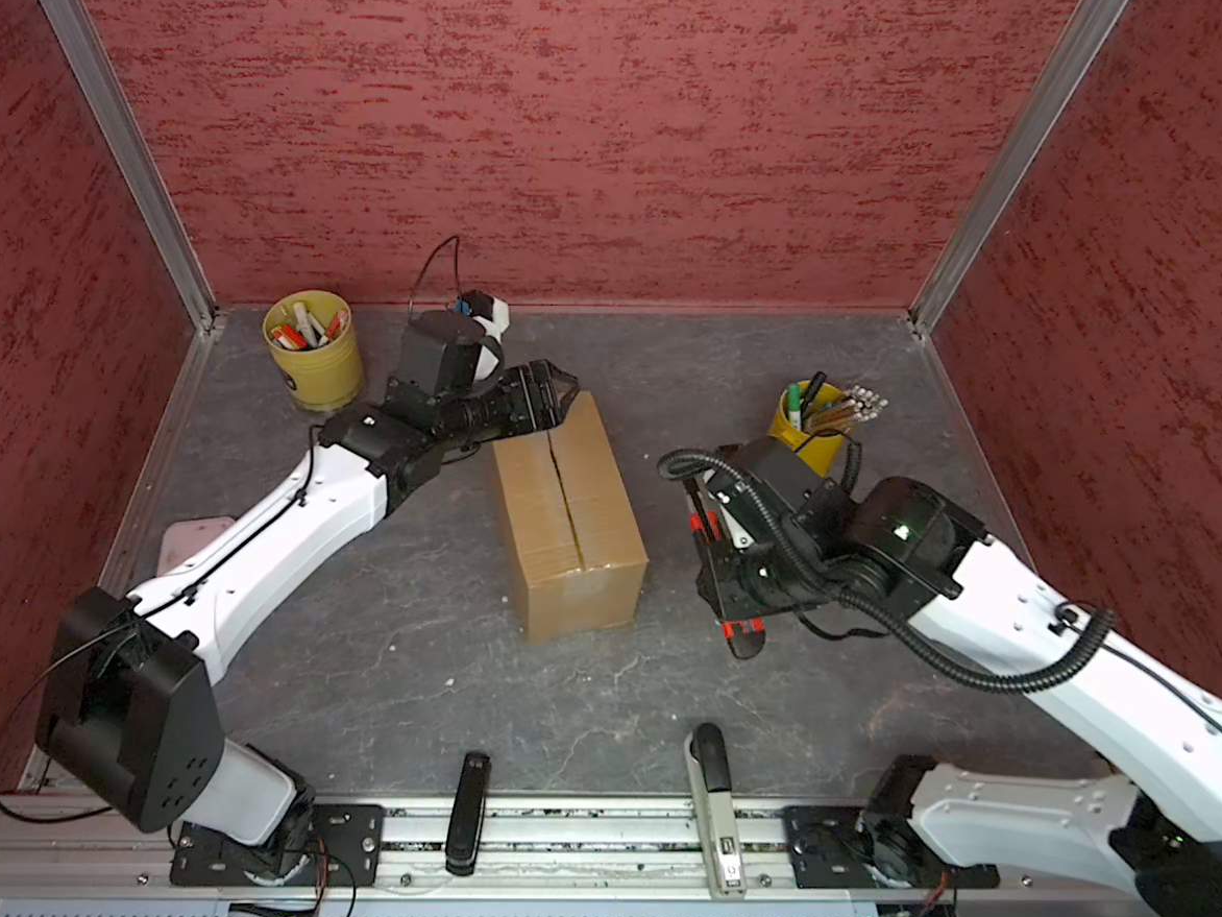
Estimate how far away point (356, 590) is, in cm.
94.6
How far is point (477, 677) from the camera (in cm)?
86.6
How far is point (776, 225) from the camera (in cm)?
113.1
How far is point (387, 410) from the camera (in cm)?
63.6
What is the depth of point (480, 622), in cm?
90.7
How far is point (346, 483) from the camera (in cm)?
54.6
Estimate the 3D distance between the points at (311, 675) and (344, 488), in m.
0.43
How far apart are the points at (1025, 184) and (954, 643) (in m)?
0.82
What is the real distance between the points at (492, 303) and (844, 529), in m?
0.39
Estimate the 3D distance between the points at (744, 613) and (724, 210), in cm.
66.2
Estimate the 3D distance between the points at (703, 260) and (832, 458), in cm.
37.0
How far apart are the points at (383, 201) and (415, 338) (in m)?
0.56
